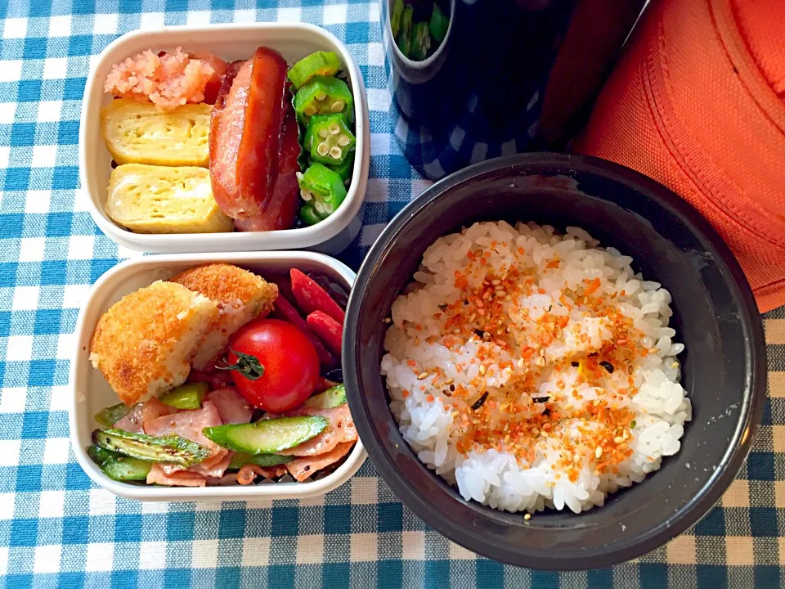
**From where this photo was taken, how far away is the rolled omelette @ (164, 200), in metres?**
I'd estimate 0.326m.

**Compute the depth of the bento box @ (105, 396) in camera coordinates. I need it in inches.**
Looks like 13.1in.

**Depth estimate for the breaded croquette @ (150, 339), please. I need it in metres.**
Roughly 0.309m.

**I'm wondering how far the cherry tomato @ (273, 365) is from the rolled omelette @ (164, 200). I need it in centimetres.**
6.7cm or so.

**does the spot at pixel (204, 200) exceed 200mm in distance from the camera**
Yes.

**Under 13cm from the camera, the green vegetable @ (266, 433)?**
No.

